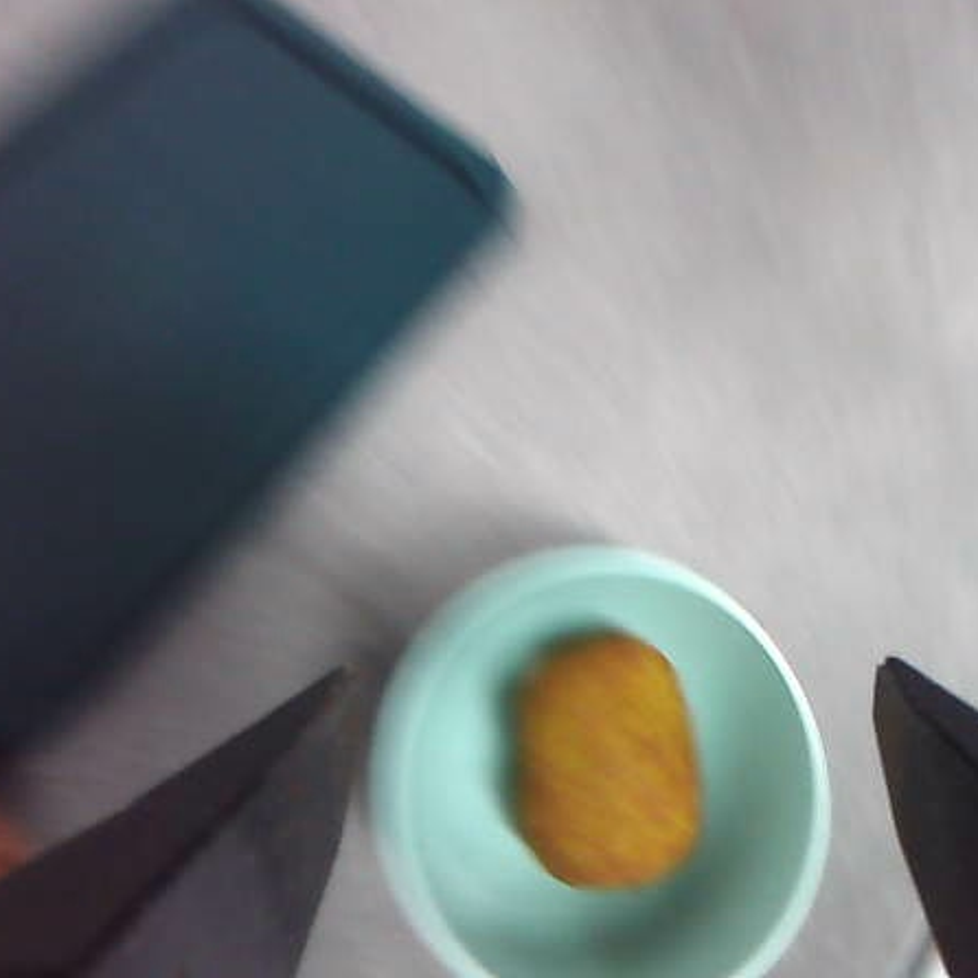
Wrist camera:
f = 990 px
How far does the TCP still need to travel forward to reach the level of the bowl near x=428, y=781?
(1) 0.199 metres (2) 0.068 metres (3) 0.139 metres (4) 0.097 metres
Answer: 3
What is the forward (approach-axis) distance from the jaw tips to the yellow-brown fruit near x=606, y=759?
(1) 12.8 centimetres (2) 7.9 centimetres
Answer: 1
